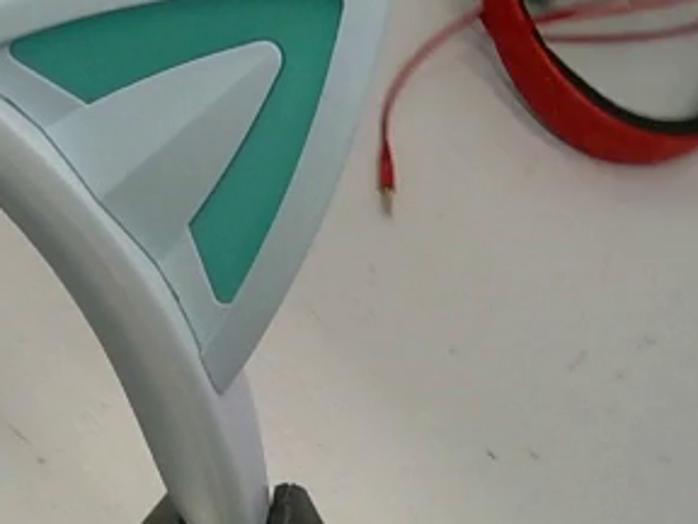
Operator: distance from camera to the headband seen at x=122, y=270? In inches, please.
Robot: 4.2
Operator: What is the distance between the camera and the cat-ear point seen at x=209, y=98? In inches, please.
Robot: 4.2
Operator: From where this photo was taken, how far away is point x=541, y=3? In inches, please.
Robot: 21.4
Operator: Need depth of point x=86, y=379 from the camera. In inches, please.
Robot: 15.5
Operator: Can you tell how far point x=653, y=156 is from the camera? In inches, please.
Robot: 20.0
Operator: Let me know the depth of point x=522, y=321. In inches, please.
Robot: 18.5
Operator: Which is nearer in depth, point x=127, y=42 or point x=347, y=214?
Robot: point x=127, y=42
